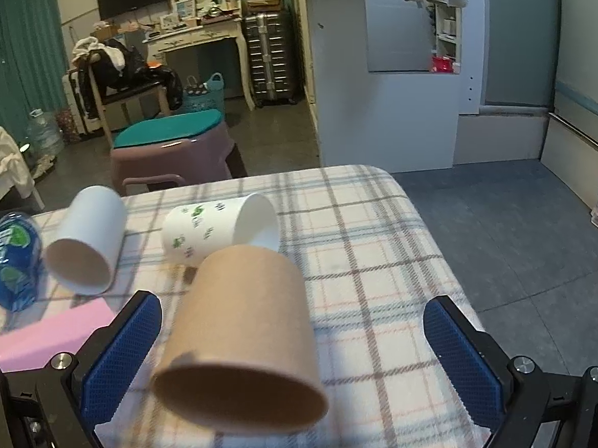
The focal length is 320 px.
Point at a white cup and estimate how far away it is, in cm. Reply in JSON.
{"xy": [196, 230], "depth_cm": 22.8}
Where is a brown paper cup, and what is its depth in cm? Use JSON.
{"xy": [238, 364], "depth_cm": 10.6}
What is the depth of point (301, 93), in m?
2.35
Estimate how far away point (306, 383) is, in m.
0.11
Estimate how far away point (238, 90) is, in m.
2.38
